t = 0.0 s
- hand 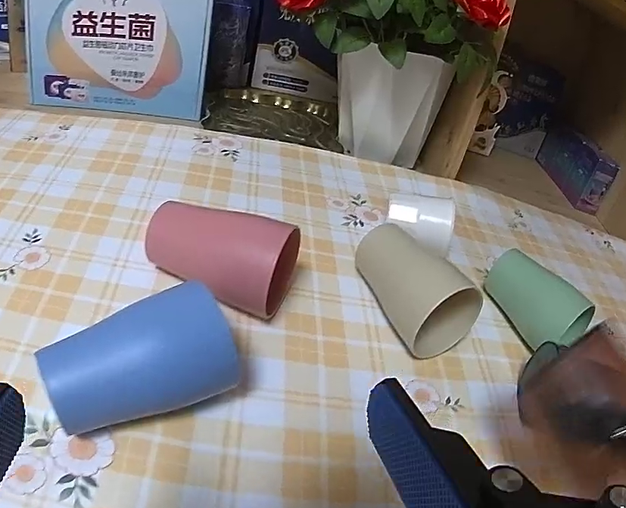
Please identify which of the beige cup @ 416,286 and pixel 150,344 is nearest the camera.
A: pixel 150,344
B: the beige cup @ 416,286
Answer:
A: pixel 150,344
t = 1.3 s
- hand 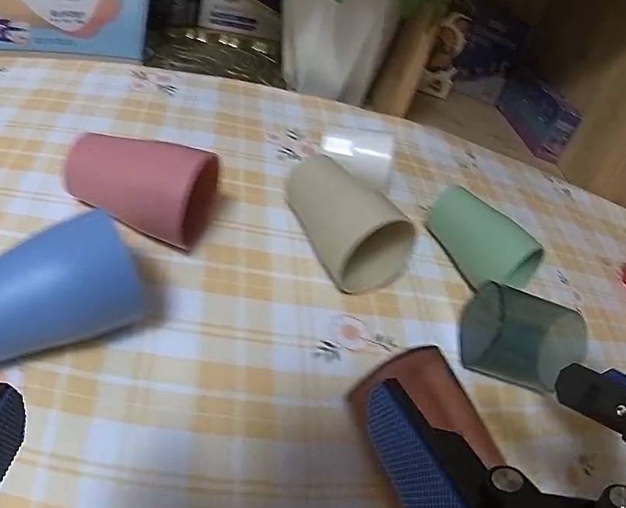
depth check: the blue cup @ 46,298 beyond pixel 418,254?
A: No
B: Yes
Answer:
A: No
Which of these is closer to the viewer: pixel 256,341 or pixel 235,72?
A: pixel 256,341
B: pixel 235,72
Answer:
A: pixel 256,341
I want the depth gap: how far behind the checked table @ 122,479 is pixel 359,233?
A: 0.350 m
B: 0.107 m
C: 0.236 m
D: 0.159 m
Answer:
B: 0.107 m
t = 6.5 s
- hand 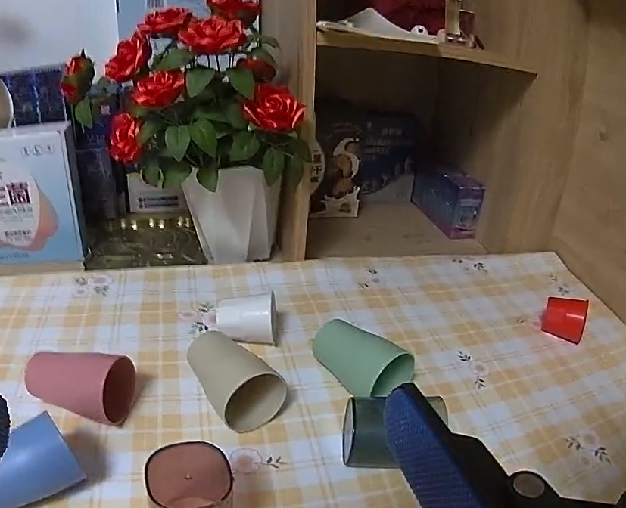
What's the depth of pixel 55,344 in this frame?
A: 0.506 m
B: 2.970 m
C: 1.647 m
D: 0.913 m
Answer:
A: 0.506 m
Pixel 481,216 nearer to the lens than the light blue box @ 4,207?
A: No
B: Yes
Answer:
A: No
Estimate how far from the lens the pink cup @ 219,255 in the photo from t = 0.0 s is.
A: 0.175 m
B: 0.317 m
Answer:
B: 0.317 m
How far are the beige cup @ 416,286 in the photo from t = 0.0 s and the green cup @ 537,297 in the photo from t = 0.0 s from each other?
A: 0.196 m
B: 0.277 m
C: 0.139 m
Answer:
C: 0.139 m
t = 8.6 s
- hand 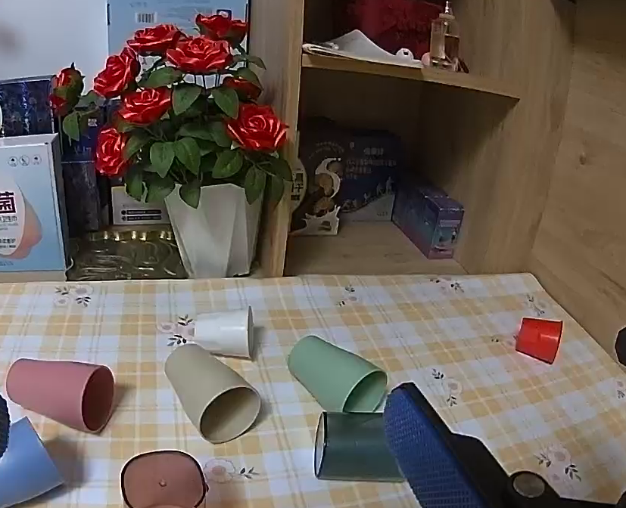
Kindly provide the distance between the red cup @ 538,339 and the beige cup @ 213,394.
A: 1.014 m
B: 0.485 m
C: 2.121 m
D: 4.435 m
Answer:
B: 0.485 m
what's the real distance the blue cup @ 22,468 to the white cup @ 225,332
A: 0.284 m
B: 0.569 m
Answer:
A: 0.284 m
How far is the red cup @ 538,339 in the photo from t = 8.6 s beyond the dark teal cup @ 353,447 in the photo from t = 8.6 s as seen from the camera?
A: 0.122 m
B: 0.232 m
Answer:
B: 0.232 m
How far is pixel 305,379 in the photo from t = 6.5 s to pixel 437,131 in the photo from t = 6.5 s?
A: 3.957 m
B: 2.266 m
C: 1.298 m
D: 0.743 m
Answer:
D: 0.743 m
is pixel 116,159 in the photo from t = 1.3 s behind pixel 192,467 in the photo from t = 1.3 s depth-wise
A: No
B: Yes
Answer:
B: Yes
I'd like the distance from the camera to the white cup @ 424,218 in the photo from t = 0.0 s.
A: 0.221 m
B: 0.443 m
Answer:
B: 0.443 m
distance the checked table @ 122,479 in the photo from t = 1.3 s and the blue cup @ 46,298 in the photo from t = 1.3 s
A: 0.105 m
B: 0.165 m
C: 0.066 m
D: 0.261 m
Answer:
A: 0.105 m
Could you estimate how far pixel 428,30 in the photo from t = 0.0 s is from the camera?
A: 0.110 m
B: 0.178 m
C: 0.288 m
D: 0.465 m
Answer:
D: 0.465 m
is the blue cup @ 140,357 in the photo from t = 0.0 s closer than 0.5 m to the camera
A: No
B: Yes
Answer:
B: Yes
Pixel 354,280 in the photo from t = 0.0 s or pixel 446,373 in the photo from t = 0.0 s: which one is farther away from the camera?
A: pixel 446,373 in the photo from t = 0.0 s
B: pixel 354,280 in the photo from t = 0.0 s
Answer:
B: pixel 354,280 in the photo from t = 0.0 s
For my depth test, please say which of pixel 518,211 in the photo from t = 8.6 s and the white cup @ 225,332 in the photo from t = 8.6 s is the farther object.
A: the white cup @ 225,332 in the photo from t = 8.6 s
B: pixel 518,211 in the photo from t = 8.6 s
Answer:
B: pixel 518,211 in the photo from t = 8.6 s
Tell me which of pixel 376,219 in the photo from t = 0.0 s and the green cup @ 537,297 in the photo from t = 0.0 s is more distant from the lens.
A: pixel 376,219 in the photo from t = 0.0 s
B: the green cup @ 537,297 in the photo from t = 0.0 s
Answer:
A: pixel 376,219 in the photo from t = 0.0 s
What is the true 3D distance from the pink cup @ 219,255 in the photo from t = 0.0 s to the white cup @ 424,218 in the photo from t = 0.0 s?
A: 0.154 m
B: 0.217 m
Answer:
B: 0.217 m
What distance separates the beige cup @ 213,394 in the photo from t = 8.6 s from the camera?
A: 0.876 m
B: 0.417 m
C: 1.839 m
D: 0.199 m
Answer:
B: 0.417 m
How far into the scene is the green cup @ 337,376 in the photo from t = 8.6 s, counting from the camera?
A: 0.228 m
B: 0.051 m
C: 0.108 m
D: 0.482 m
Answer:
D: 0.482 m
